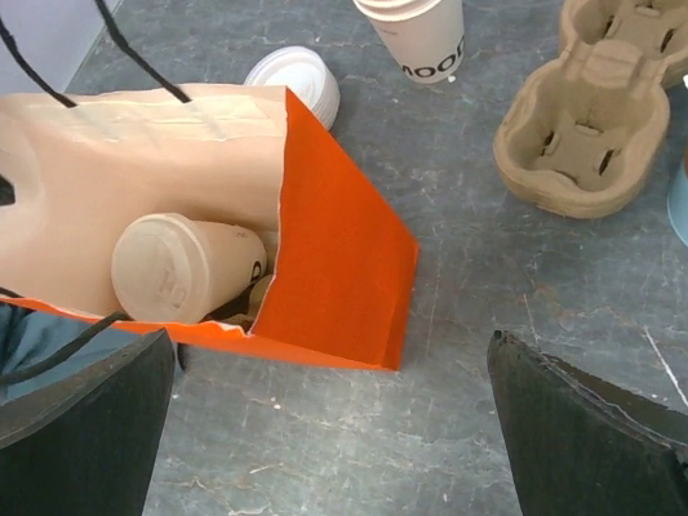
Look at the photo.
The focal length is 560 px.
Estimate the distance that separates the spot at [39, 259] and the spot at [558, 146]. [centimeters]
38.9 cm.
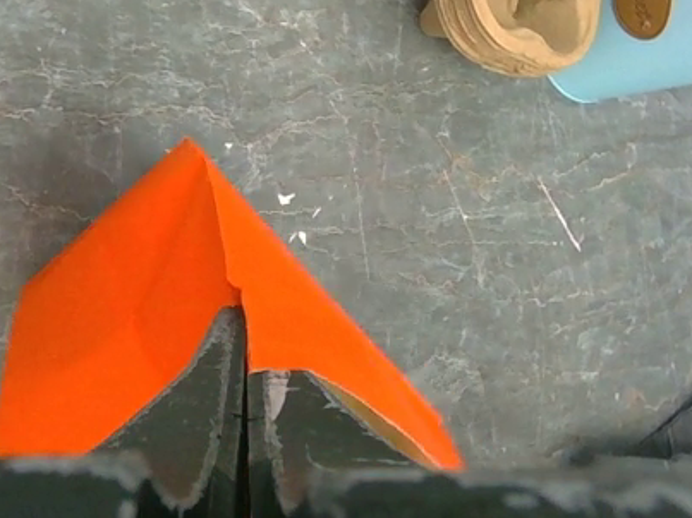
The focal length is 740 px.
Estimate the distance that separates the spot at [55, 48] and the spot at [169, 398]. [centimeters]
30.6 cm.
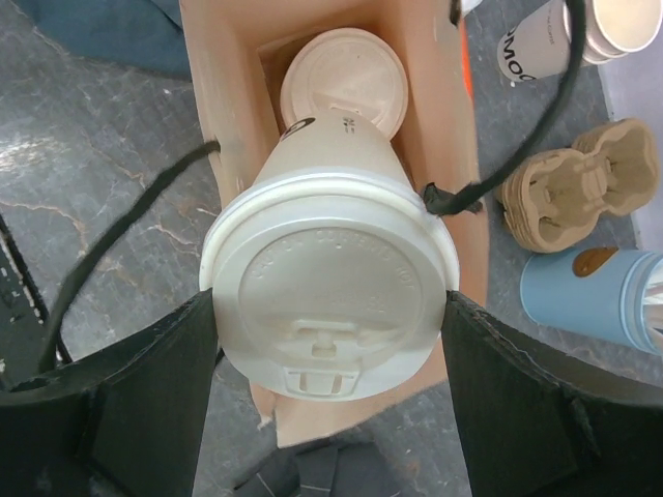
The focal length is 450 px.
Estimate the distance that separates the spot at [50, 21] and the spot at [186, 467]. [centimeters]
39.8 cm.
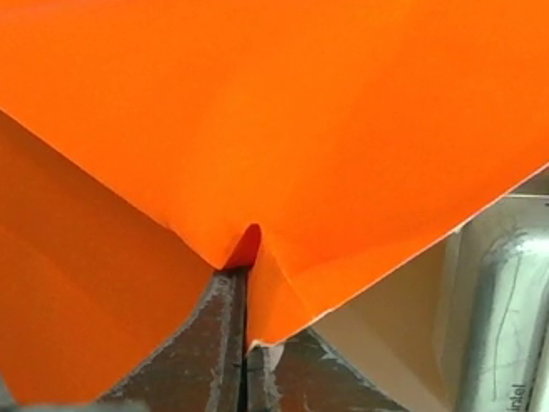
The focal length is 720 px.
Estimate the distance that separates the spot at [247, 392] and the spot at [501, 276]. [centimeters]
4.6 cm.
